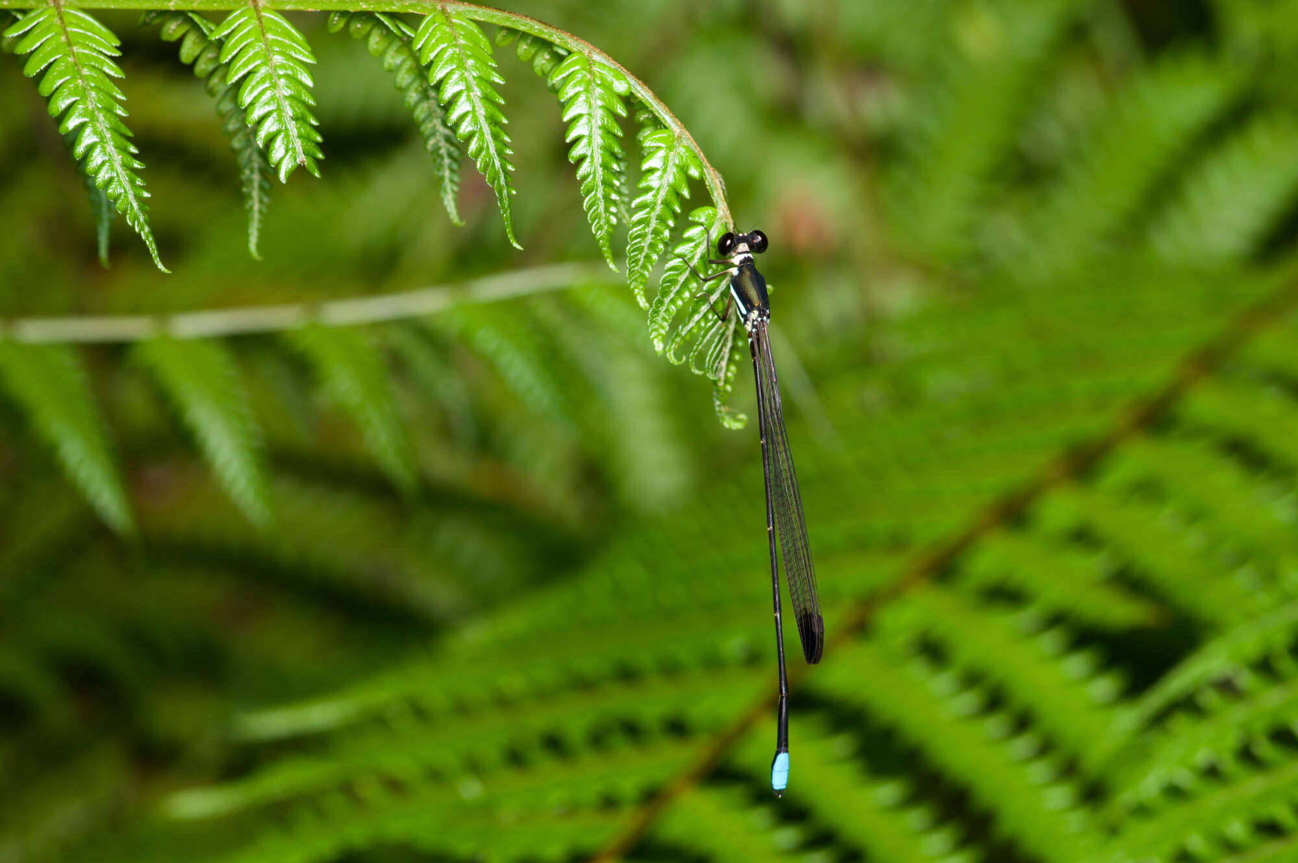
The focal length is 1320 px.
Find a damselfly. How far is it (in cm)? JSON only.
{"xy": [772, 472], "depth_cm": 12.5}
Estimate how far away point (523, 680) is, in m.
0.13
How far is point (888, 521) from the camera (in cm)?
13.6
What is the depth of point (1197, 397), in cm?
14.1
